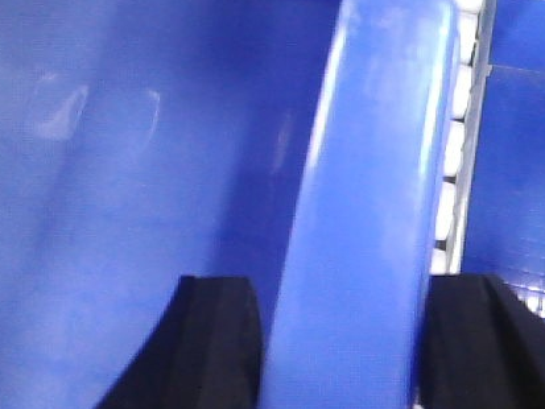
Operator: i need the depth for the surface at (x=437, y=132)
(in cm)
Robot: 11.0 cm.
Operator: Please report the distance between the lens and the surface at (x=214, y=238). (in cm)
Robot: 28.1 cm.
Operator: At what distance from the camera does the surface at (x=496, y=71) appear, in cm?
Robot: 92.8 cm.
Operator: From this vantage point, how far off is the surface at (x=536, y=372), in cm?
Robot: 8.2 cm.
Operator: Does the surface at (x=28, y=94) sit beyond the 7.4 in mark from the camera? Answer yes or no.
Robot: Yes.
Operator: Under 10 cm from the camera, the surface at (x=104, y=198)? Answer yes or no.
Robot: No.
